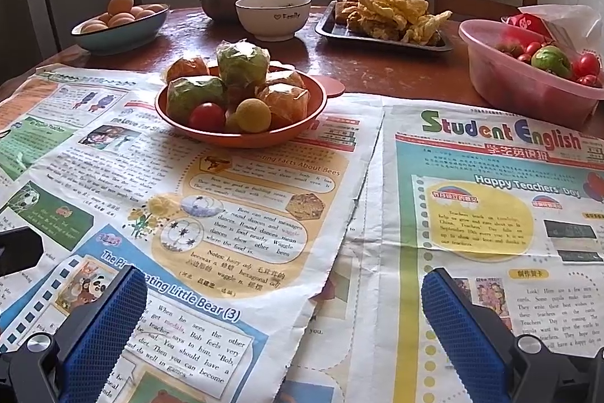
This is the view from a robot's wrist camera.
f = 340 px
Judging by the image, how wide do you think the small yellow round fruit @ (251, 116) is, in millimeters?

27 mm

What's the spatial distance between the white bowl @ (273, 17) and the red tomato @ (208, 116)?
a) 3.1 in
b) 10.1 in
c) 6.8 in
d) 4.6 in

b

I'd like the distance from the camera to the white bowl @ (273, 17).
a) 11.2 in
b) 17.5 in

b

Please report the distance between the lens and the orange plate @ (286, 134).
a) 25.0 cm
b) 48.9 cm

a

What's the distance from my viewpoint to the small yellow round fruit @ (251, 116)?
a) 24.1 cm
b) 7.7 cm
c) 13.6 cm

a

